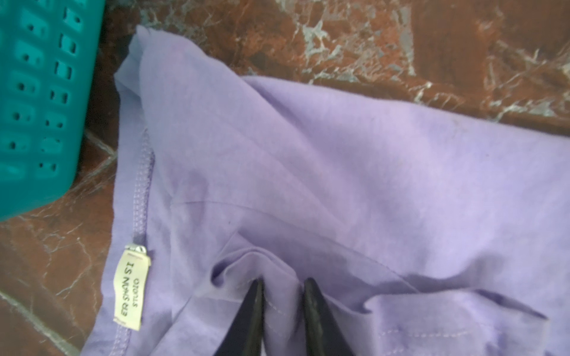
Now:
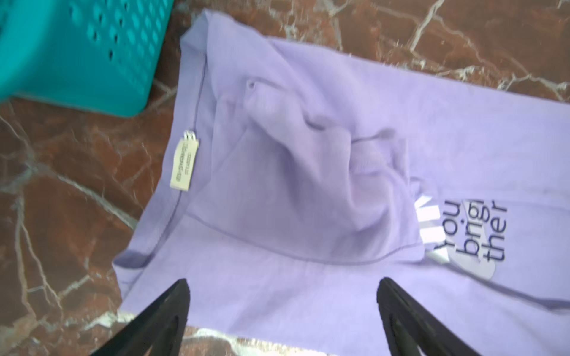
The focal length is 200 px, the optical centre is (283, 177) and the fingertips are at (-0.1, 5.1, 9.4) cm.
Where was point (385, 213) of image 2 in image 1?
out of view
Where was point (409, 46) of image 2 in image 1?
[562, 61]
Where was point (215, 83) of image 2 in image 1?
[164, 171]
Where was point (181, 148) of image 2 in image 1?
[124, 268]
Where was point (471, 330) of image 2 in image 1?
out of view
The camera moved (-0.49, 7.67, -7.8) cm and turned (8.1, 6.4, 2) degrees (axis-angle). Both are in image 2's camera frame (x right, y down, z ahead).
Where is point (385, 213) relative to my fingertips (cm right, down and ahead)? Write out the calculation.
In image 1: out of view, so can't triangulate
Depth ≈ 14.4 cm
Right of the camera ≈ 7.3 cm
Down from the camera ≈ 2.4 cm
From the fingertips = (right, down, depth) - fingertips = (7.3, 2.4, 14.4) - (-0.1, 5.1, 9.4) = (7.4, -2.7, 5.0) cm
Between the fingers? no
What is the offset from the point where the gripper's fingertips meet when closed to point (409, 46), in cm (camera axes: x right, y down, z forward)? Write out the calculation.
In image 1: (562, 61)
Lens distortion: small
Corrected for the turn = (562, 61) rotated by (-8.1, -6.4, -2) degrees = (488, 100)
Parallax in x = 488 - 409 = 79 px
Pixels from centre = 488 - 283 = 205 px
Depth = (focal length × move right - pixels from centre × move ahead) / parallax = (200 × (-0.49) - 205 × (-7.8)) / 79 = (-98 - (-1599)) / 79 = 1501 / 79 = 19.0 cm
Right of the camera ≈ 12.0 cm
Down from the camera ≈ -11.7 cm
From the fingertips = (right, down, depth) - fingertips = (12.0, -11.7, 19.0) - (-0.1, 5.1, 9.4) = (12.1, -16.8, 9.6) cm
Between the fingers? no
